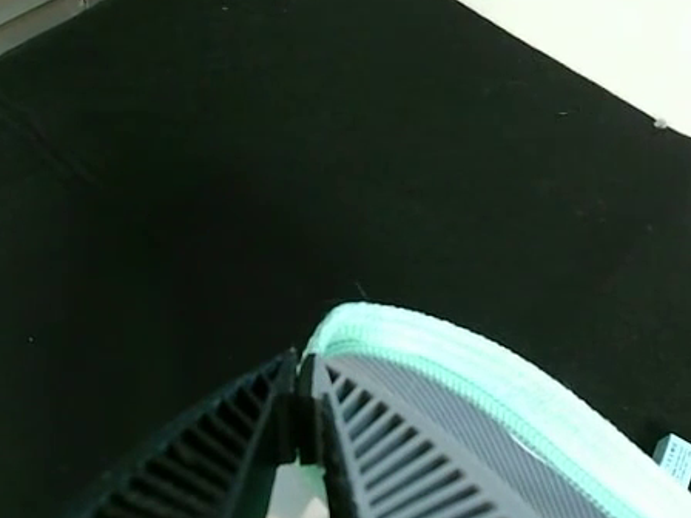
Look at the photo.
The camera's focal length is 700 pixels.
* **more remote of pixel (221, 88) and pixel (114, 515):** Pixel (221, 88)
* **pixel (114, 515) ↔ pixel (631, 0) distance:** 40.3 centimetres
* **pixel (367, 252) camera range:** 36.6 centimetres
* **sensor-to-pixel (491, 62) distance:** 41.6 centimetres
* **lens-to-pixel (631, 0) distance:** 39.5 centimetres
